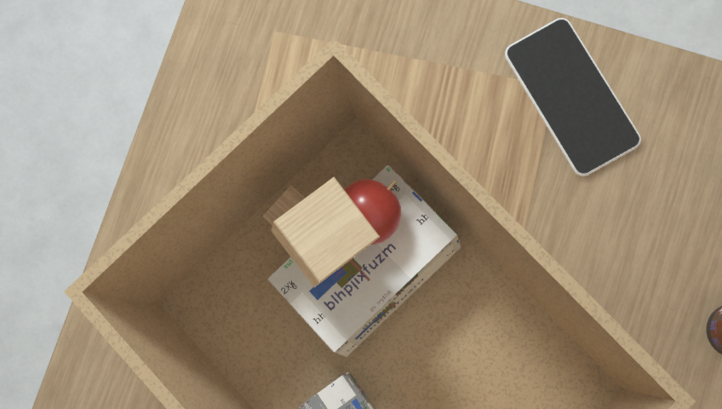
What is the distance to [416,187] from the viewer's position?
0.983m

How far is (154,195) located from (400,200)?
0.272 meters

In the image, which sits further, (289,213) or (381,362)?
(381,362)

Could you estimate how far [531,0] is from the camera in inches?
68.71

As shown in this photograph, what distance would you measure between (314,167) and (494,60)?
21.7cm

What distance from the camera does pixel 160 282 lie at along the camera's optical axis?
3.042 ft

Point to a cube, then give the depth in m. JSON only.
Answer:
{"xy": [323, 232], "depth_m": 0.790}

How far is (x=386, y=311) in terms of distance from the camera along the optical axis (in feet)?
3.044

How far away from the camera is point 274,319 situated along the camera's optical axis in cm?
97.5

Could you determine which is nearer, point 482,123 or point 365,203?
point 365,203

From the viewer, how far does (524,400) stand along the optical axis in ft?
3.096

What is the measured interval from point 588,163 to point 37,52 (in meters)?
1.212

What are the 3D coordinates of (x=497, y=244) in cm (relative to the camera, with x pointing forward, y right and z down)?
(86.5, 12.3, 3.6)

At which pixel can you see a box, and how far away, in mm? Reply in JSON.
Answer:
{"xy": [372, 274], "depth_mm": 900}

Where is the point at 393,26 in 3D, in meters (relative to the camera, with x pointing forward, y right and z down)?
(1.014, 0.035, -0.187)

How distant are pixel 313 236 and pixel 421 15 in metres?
0.335

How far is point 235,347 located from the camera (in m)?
0.974

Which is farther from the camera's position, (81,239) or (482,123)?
(81,239)

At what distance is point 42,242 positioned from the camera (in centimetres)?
175.4

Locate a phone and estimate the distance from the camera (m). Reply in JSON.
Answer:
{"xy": [572, 97], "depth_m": 0.980}
